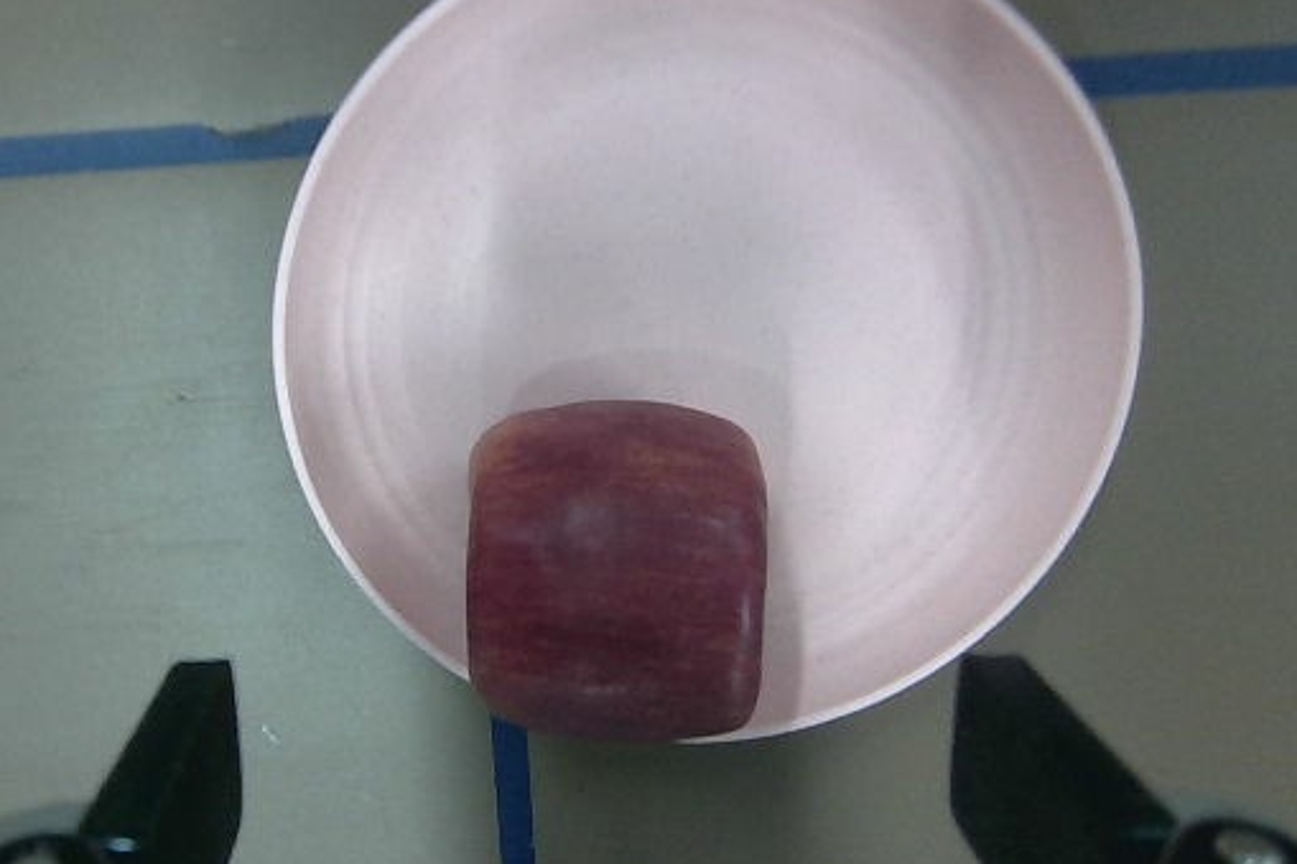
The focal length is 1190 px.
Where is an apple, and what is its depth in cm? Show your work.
Position in the image: (615, 582)
Endpoints: (616, 401), (616, 737)
Span in the image = 737 - 401 = 336 px
Actual span ≈ 7.1 cm
Depth = focal length × actual span / span in the image = 1190 × 7.1 / 336 = 25.1 cm
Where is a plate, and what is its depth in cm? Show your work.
Position in the image: (737, 161)
Endpoints: (292, 215), (1128, 401)
Span in the image = √((1128 - 292)² + (401 - 215)²) = 856 px
Actual span ≈ 19.4 cm
Depth = focal length × actual span / span in the image = 1190 × 19.4 / 856 = 27.0 cm
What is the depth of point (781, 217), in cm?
28.7
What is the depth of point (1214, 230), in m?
0.29
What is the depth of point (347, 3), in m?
0.28
